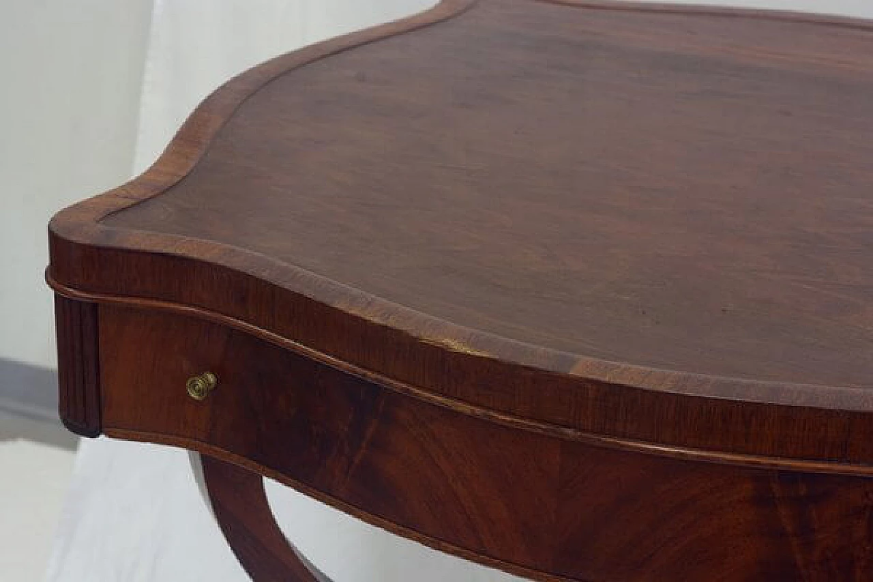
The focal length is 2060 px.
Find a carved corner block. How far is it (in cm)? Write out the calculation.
Location: (78, 366)
Edges: (71, 299), (83, 435)
Apparent size = √((83 − 71)² + (435 − 299)²) = 137 px
Real size ≈ 9.8 cm
Depth = focal length × real size ÷ apparent size = 2060 × 9.8 ÷ 137 = 147.4 cm
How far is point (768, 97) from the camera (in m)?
1.787
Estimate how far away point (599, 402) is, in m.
1.292
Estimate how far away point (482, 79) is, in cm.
180.4
